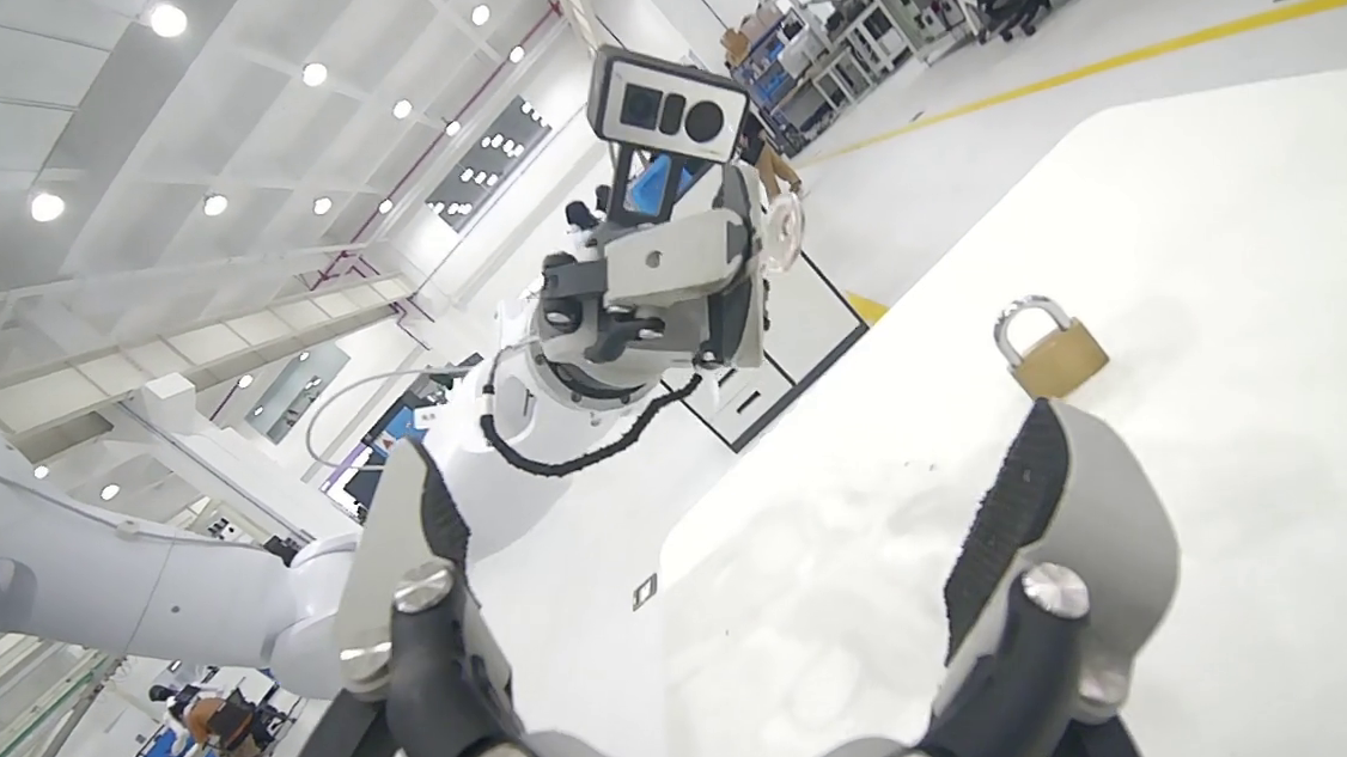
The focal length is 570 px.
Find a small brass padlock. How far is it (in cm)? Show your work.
Position in the image: (1052, 346)
Opposite edges: (1011, 372), (1078, 320)
Apparent span = √((1078 - 1011)² + (372 - 320)²) = 85 px
Physical span ≈ 4.3 cm
Distance = focal length × physical span / apparent span = 570 × 4.3 / 85 = 28.8 cm
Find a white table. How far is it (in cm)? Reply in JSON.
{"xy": [1259, 303], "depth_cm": 25.4}
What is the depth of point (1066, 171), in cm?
47.2
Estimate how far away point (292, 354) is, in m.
5.13
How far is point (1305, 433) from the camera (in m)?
0.20
